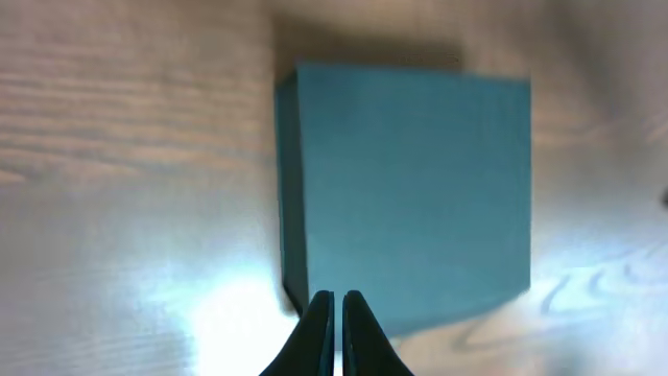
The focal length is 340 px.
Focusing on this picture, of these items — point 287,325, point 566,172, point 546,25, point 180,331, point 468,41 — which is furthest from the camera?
point 566,172

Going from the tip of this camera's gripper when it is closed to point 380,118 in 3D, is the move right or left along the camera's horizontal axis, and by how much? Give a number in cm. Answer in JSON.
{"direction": "right", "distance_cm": 3.1}

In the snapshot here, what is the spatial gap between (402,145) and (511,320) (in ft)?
1.06

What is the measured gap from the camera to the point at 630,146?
0.47m

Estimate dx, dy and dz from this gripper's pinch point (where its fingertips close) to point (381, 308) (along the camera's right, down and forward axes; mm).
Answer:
(34, 55, 153)

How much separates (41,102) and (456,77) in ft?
0.98

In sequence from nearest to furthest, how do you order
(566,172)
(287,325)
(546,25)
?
(287,325), (546,25), (566,172)

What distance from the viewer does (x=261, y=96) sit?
28.8cm

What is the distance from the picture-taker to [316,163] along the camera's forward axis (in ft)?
0.73

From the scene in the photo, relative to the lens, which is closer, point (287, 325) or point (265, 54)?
point (265, 54)

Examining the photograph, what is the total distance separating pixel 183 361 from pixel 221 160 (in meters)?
0.18

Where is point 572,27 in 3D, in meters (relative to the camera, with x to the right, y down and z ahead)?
(0.288, -0.196, 0.409)

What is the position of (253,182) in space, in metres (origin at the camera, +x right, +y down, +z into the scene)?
(-0.072, -0.005, 0.293)

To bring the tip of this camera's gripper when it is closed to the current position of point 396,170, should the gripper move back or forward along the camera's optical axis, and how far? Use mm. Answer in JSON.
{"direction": "forward", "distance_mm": 147}

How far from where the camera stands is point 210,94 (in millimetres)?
273

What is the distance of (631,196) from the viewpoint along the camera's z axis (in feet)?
1.60

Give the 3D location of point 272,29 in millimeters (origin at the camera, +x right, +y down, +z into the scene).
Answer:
(-53, -134, 285)

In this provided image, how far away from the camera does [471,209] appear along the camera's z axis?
0.884ft

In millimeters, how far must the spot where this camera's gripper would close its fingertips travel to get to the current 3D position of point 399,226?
159

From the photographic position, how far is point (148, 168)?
0.26 m

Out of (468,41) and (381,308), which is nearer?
(381,308)

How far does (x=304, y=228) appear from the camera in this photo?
226 millimetres

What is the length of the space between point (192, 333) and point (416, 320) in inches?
7.45

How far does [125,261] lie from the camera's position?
10.43 inches

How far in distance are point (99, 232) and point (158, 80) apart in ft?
0.41

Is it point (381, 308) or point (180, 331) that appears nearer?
point (381, 308)

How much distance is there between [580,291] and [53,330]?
598 millimetres
